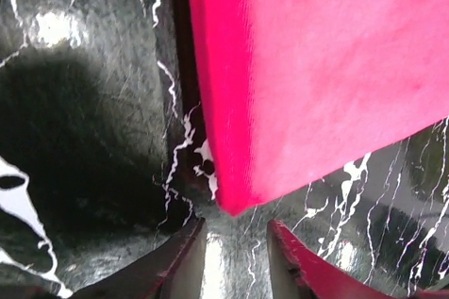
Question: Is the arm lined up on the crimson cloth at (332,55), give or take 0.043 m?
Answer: nope

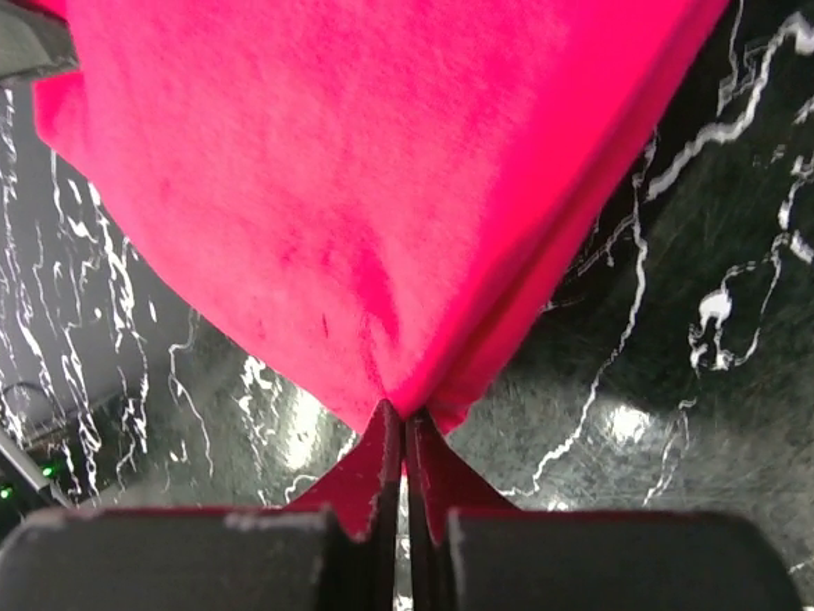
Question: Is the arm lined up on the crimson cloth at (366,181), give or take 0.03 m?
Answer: nope

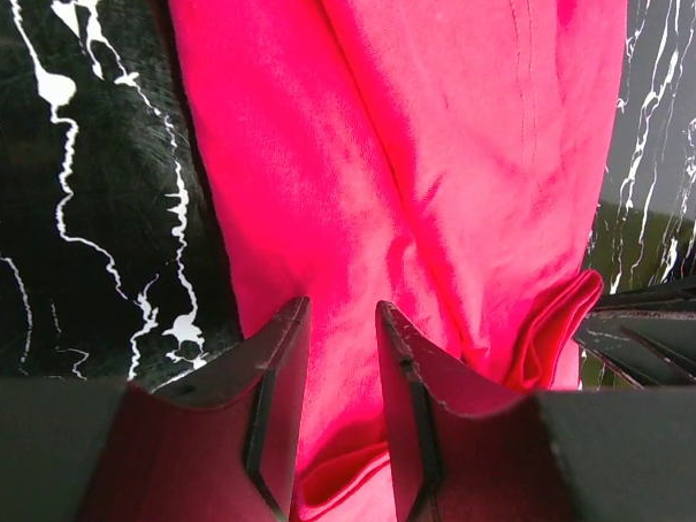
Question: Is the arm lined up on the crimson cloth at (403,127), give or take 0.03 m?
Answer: nope

